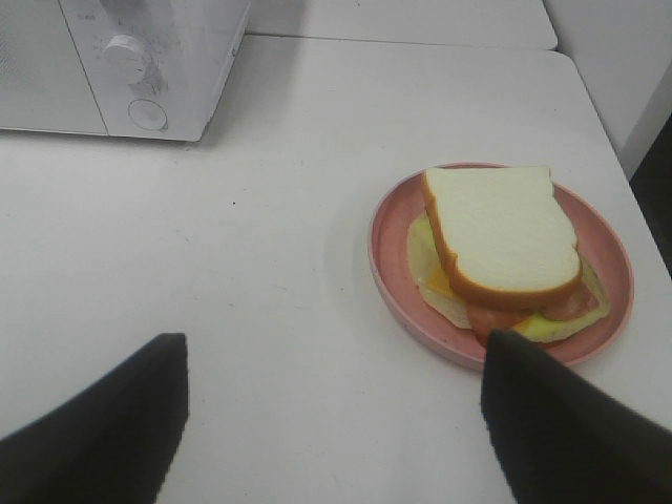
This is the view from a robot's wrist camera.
(1) The spot at (365,189) — depth? Answer in a sentence.
Solution: The distance from the camera to the spot at (365,189) is 0.512 metres.
(2) I want to know how far the spot at (160,231) is from the camera. Answer in a sentence.
Solution: Measured from the camera, the spot at (160,231) is 0.470 metres away.
(3) How far into the scene is the spot at (152,212), counting from the camera? Answer in a sentence.
Solution: Along the camera's viewing axis, the spot at (152,212) is 0.483 metres out.
(4) Camera distance of the spot at (664,323)? Answer in a sentence.
Solution: Measured from the camera, the spot at (664,323) is 0.421 metres away.
